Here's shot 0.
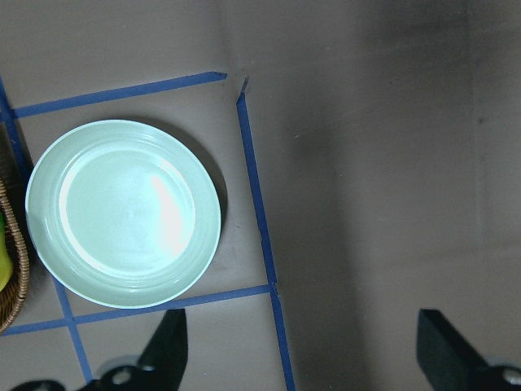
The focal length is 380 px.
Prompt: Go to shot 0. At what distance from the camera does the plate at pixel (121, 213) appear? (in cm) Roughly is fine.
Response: Roughly 41cm

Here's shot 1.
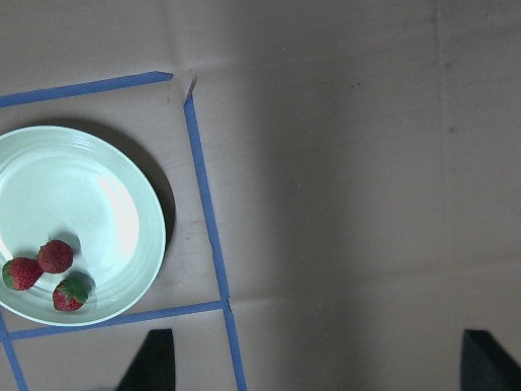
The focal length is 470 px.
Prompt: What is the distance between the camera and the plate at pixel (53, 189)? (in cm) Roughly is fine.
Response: Roughly 46cm

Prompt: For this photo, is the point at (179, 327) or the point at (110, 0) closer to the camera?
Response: The point at (110, 0)

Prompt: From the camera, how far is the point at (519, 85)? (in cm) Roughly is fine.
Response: Roughly 43cm

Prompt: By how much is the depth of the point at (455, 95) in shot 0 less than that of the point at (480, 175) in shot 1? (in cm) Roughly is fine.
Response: 7cm

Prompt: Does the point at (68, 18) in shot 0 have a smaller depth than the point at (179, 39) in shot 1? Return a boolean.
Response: True

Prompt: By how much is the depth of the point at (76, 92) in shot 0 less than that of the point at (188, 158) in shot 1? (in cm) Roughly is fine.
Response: 7cm

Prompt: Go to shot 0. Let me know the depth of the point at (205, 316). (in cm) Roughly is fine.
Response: Roughly 45cm

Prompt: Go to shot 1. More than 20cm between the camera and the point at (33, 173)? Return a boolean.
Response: True

